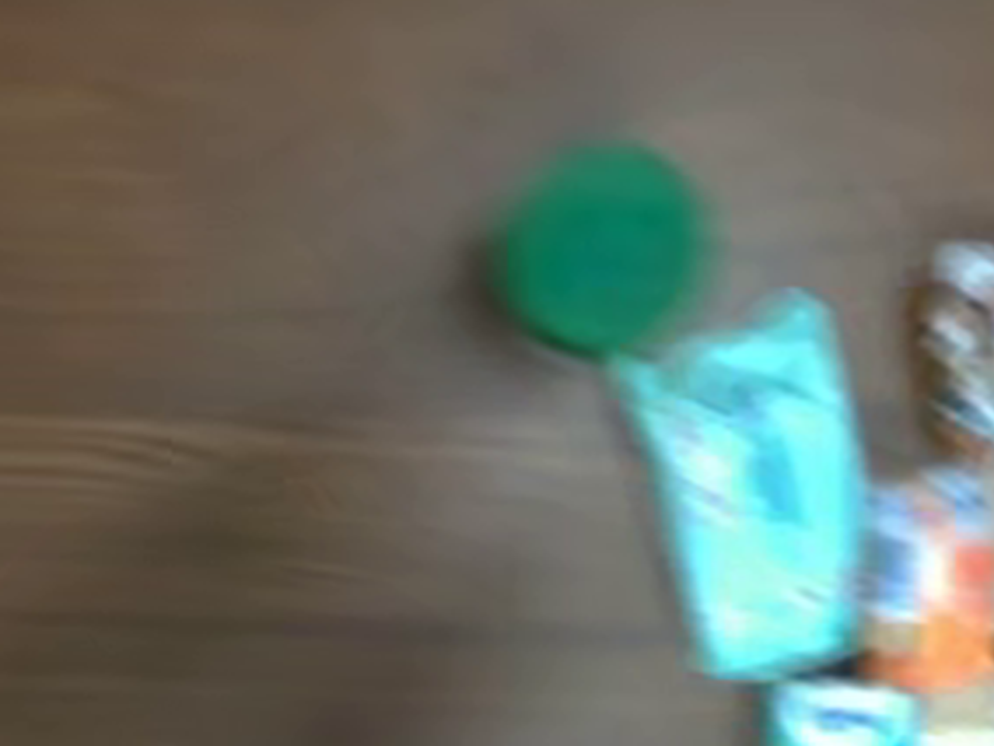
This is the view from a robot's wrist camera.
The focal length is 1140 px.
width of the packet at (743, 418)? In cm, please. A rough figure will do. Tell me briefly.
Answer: The packet at (743, 418) is roughly 7 cm across.
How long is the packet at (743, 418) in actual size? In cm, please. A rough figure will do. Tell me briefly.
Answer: The longest side of the packet at (743, 418) is approximately 13 cm.
